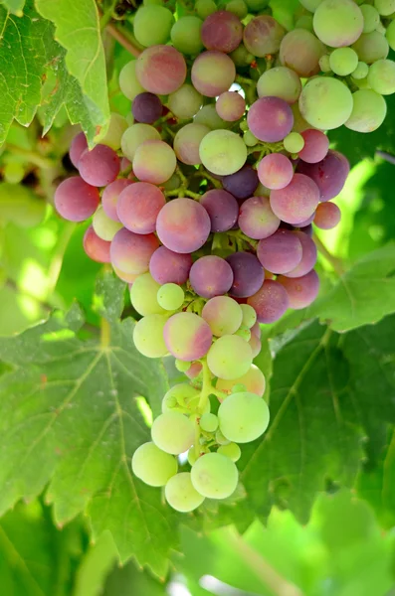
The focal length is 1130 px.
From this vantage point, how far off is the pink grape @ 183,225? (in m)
0.344
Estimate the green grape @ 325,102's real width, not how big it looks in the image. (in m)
0.016
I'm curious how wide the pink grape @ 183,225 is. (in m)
0.016
